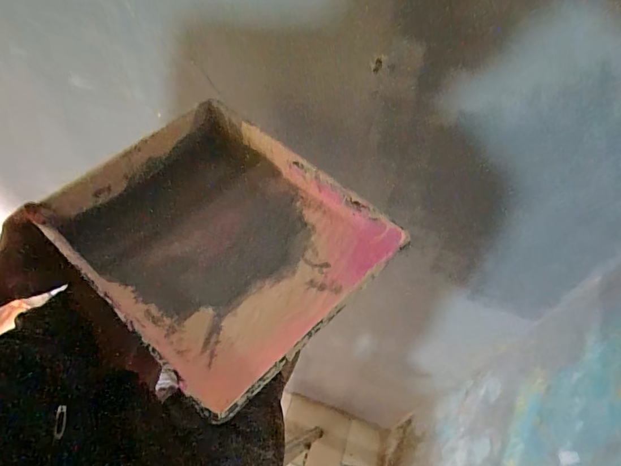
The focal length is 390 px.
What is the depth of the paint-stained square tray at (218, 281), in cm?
48.0
